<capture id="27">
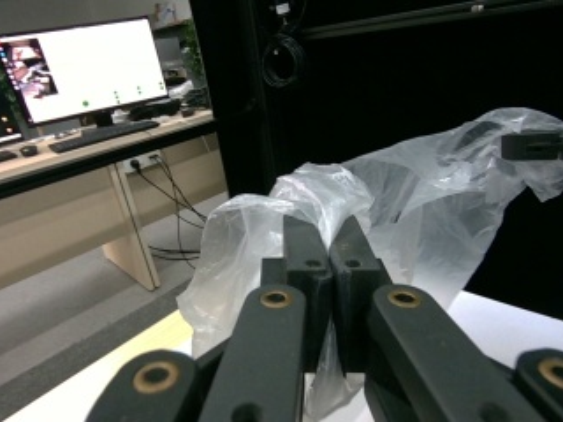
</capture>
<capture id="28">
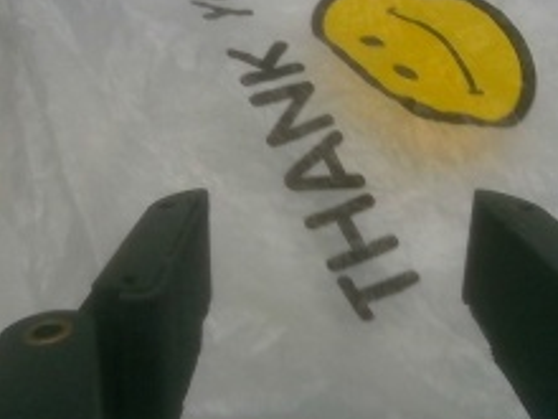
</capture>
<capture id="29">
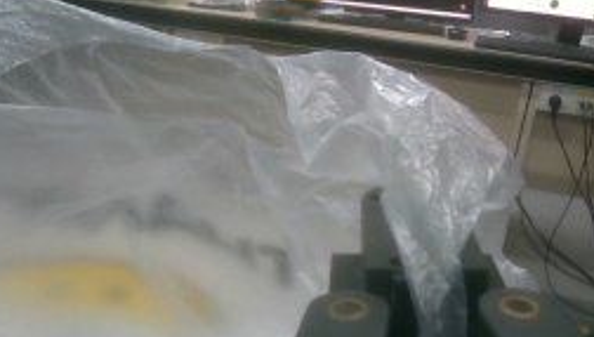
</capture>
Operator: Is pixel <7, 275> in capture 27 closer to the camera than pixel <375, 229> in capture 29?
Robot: no
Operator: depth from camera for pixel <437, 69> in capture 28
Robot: 0.26 m
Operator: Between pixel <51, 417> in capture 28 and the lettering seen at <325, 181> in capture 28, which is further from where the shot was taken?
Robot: the lettering seen at <325, 181> in capture 28
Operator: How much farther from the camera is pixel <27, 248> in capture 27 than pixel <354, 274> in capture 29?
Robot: 1.37 m
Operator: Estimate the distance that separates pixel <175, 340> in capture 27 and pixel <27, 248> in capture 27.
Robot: 1.22 m
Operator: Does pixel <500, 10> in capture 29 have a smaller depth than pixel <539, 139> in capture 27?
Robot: no
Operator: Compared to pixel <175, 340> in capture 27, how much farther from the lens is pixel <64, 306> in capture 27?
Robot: 1.30 m
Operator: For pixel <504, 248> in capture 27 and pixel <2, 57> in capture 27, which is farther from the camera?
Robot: pixel <2, 57> in capture 27
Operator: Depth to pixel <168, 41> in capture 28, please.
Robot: 0.28 m
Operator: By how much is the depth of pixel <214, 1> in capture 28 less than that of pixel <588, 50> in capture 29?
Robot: 1.26 m
